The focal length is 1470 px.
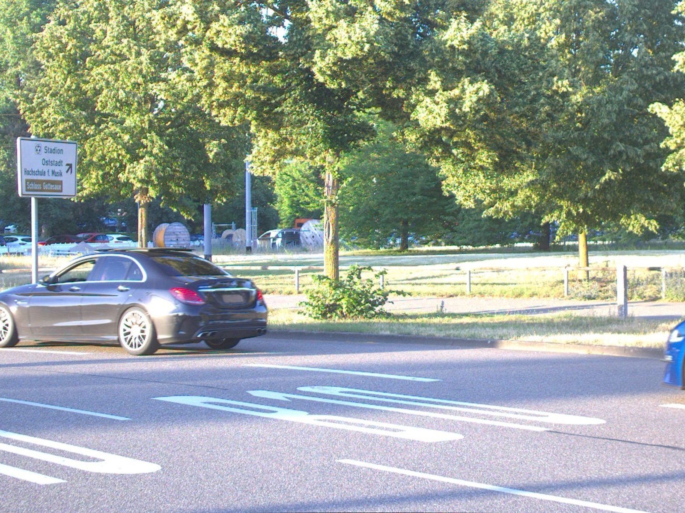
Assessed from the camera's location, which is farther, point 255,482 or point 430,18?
point 430,18

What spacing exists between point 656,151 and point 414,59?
7.07m

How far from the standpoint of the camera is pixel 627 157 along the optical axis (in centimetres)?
3022

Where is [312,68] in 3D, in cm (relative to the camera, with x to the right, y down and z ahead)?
(-53, -329, 2578)

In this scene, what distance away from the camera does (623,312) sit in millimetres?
24588

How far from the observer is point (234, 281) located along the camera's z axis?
19064mm

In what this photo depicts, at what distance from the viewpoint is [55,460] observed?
32.7ft

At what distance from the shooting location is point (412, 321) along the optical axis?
969 inches

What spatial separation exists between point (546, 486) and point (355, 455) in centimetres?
166

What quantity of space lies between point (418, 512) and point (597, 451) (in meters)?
2.78

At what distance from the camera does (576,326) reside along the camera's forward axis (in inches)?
908

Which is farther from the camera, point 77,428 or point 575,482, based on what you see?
point 77,428

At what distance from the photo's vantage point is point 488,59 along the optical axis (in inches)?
983

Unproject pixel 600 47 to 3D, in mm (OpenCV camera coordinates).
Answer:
(5314, -4274, 30092)

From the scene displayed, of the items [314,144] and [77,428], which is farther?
[314,144]

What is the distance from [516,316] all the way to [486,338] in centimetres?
423

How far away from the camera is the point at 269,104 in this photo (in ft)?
87.8

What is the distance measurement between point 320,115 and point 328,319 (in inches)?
147

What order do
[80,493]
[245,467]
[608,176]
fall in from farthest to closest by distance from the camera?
[608,176] → [245,467] → [80,493]

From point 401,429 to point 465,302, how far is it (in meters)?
18.0

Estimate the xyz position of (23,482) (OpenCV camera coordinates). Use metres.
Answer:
(-1.96, 1.38, 9.04)

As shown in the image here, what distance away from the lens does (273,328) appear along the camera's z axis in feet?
63.0

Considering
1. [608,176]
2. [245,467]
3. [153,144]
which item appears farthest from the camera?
[153,144]
